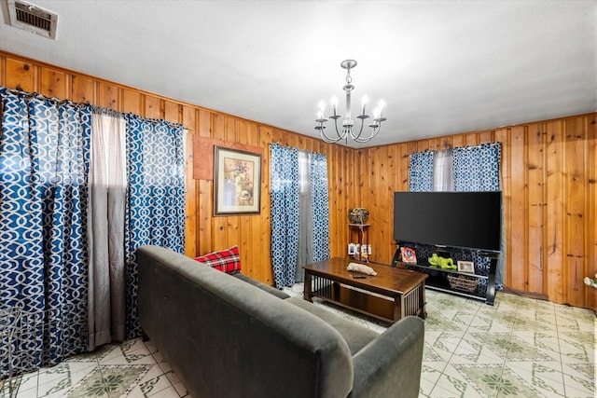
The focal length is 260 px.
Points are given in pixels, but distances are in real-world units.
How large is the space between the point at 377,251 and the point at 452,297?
1557mm

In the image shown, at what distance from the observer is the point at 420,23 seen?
1529 millimetres

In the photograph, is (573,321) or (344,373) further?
(573,321)

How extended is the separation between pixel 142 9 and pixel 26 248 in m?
1.86

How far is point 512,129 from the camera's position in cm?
354

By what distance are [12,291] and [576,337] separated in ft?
15.5

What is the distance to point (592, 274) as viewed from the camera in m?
3.02

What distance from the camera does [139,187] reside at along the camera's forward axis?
2393 millimetres

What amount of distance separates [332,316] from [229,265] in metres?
1.37

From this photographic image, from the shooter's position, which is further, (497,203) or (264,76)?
(497,203)

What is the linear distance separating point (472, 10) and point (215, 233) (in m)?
2.95

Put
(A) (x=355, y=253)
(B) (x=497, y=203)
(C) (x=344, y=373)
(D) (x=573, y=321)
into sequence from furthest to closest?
(A) (x=355, y=253), (B) (x=497, y=203), (D) (x=573, y=321), (C) (x=344, y=373)

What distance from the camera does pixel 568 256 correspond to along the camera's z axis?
317 cm

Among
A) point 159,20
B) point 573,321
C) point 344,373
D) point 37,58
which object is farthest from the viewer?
point 573,321

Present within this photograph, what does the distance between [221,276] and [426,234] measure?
3.41 m

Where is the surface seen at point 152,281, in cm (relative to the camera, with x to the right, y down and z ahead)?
(-111, 63, 194)

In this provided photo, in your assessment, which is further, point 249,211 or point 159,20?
point 249,211

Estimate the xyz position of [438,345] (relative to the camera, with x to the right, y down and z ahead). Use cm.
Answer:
(126, 132, 229)

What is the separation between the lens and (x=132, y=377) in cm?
185

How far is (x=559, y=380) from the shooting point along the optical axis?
183 cm

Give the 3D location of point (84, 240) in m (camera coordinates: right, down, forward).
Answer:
(-1.79, 0.35, 2.14)

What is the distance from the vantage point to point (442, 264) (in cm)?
370

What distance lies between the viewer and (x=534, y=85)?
2334mm
